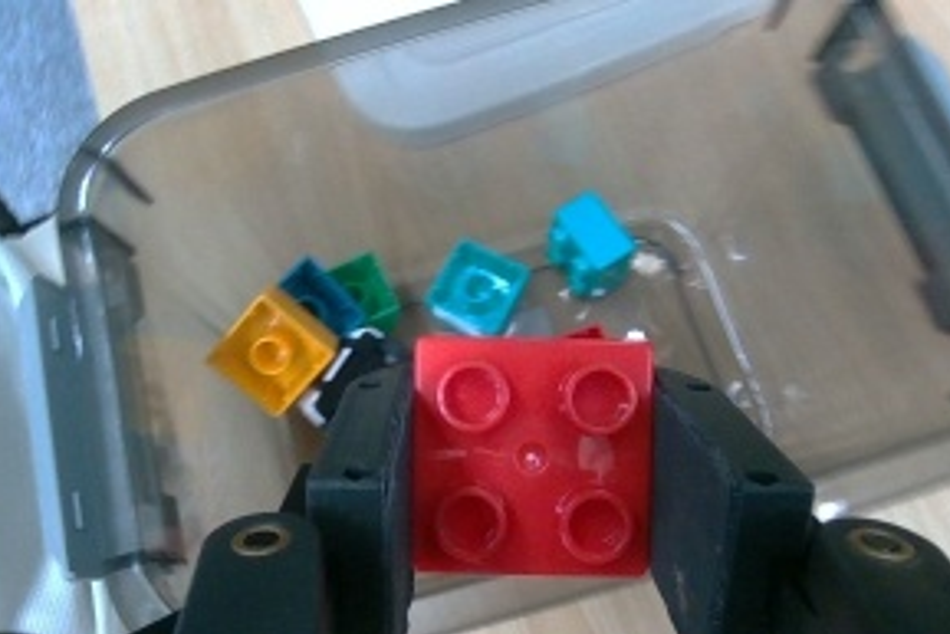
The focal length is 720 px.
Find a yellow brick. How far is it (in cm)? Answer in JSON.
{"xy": [274, 349], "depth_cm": 24.5}
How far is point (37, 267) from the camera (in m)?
0.38
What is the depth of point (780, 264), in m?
0.32
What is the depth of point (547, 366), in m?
0.10
